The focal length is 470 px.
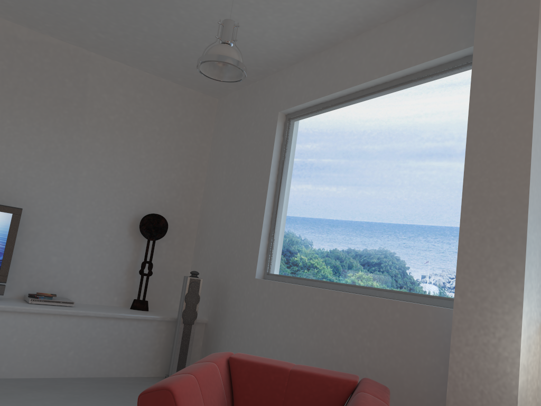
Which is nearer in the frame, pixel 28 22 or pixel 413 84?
pixel 413 84

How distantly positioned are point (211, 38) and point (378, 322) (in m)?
3.15

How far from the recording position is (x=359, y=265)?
3870 millimetres

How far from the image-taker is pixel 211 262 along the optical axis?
563cm

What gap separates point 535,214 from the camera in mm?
2567

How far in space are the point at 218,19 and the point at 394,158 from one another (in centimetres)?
207

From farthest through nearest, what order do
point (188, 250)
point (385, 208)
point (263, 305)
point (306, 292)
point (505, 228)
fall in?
point (188, 250) → point (263, 305) → point (306, 292) → point (385, 208) → point (505, 228)

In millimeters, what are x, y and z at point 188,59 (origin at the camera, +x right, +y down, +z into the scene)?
(-918, -1613, 5269)

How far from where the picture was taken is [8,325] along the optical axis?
4304 mm

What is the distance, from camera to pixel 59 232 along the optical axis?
515 cm

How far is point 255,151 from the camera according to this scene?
5321 mm

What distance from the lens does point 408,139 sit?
3.71 meters

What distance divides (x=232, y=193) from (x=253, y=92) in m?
1.24

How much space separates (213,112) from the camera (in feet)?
20.8

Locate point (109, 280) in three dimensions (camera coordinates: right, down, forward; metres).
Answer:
(-1.87, 0.90, 5.44)

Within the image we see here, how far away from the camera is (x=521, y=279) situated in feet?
8.14

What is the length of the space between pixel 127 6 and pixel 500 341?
4044 mm

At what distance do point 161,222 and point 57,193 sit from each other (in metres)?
1.17

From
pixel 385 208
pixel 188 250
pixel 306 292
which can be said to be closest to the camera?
pixel 385 208

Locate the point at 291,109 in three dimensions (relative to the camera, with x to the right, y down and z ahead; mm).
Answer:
(221, -989, 4968)

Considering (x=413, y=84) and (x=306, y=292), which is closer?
(x=413, y=84)

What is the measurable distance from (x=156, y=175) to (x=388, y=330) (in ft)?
11.8

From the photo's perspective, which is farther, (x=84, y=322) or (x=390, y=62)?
(x=84, y=322)
